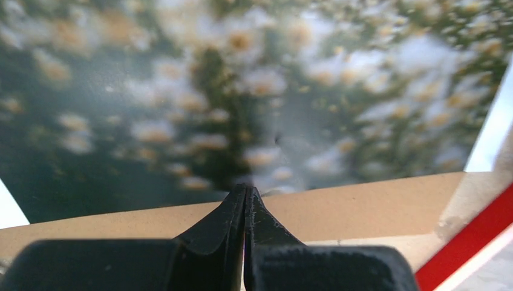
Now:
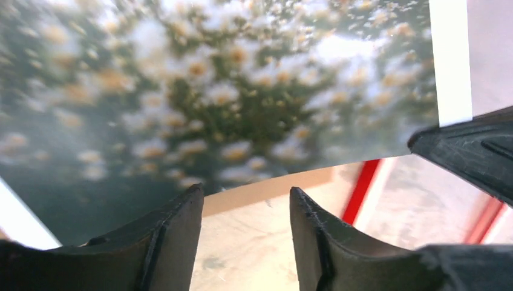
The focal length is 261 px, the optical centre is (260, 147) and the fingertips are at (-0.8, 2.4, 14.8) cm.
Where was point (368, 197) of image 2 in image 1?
[469, 262]
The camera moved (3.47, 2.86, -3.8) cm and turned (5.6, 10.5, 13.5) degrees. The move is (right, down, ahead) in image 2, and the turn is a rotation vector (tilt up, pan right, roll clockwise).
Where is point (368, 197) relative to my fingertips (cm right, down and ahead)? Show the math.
In image 1: (469, 262)
Lens distortion: small
Without the rotation = (469, 262) rotated by (-5.6, -10.5, -13.5) degrees = (427, 234)
Parallax in x = 427 - 368 = 59 px
Pixels from centre = 427 - 260 = 167 px
Depth = (focal length * move right - pixels from centre * move ahead) / parallax = (261 * 3.47 - 167 * (-3.8)) / 59 = (905.67 - (-634.6)) / 59 = 1540.27 / 59 = 26.1 cm
Right of the camera = (x - centre x) * depth / focal length = (368 - 260) * 26.1 / 261 = 10.8 cm
Down from the camera = (y - centre y) * depth / focal length = (197 - 147) * 26.1 / 261 = 5.0 cm
From the fingertips = (right, down, depth) - fingertips = (10.8, 5.0, 26.1) - (-0.8, 2.4, 14.8) = (11.6, 2.6, 11.3) cm
Between the fingers? no
